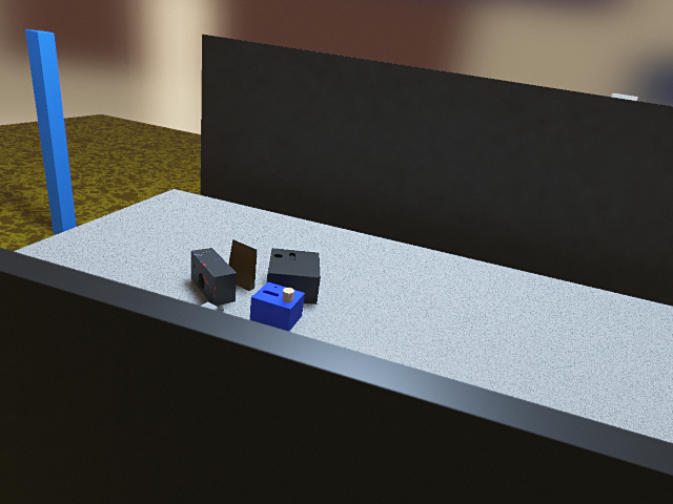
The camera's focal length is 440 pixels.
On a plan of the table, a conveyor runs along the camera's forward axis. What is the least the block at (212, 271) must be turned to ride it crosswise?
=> Approx. 54 deg.
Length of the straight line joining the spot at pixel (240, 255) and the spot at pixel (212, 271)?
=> Approx. 7.8 centimetres.
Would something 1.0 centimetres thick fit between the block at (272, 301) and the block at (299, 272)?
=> Yes.
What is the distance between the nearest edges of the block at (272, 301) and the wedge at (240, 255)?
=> Approx. 5.2 centimetres.
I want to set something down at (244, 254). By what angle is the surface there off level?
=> Approx. 80 deg.
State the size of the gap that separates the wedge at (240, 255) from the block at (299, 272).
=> Approx. 2.2 centimetres.
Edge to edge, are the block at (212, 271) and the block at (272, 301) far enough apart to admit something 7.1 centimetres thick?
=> No.
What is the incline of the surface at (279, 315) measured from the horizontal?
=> Approx. 90 deg.
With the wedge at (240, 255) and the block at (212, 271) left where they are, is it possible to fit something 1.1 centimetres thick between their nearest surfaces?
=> Yes.
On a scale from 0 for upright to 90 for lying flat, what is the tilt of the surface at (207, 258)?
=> Approx. 89 deg.
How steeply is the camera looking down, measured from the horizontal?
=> Approx. 24 deg.
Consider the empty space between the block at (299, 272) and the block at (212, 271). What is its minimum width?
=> Approx. 5.2 centimetres.
